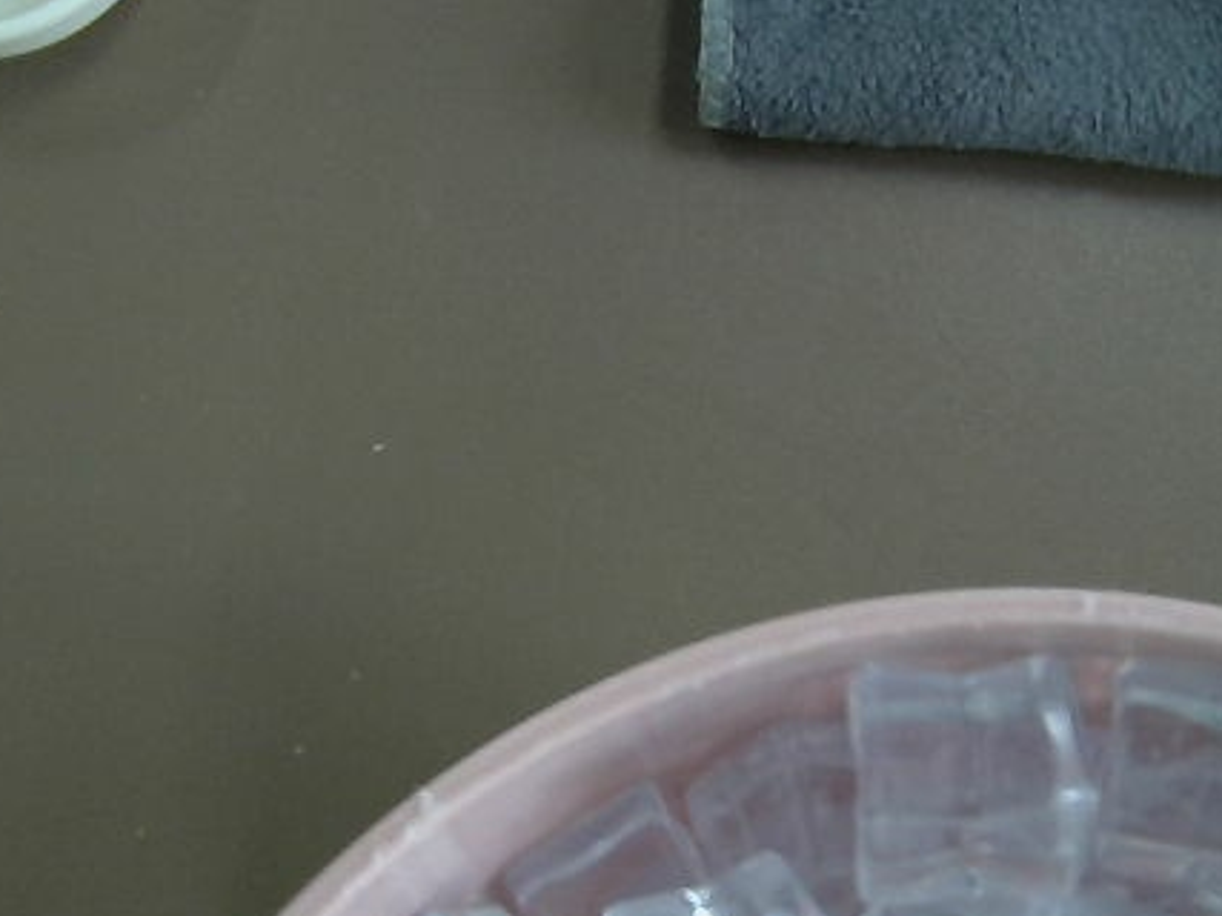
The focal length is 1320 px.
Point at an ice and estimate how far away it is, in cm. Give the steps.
Pixel: (971, 757)
Endpoints: (860, 785), (1083, 772)
Size in the image = √((1083 − 860)² + (785 − 772)²) = 223 px
True size ≈ 2.4 cm
Depth = focal length × true size / size in the image = 1320 × 2.4 / 223 = 14.2 cm
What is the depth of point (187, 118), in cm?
24.1
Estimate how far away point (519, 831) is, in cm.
15.6
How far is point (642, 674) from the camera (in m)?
0.131
